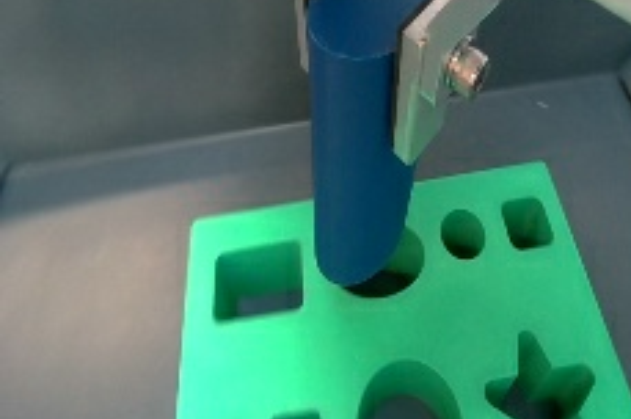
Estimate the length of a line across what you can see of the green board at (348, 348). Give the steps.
Real size ≈ 23.0 cm
Edges: (183, 348), (613, 348)
Size in pixels = 613 - 183 = 430 px
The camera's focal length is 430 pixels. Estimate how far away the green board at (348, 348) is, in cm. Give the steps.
Distance = focal length · real size / size in pixels = 430 · 23.0 / 430 = 23.0 cm
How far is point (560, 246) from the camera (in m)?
0.25
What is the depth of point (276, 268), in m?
0.28
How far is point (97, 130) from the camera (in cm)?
35.6
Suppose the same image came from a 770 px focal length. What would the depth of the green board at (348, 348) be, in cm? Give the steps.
Distance = focal length · real size / size in pixels = 770 · 23.0 / 430 = 41.2 cm
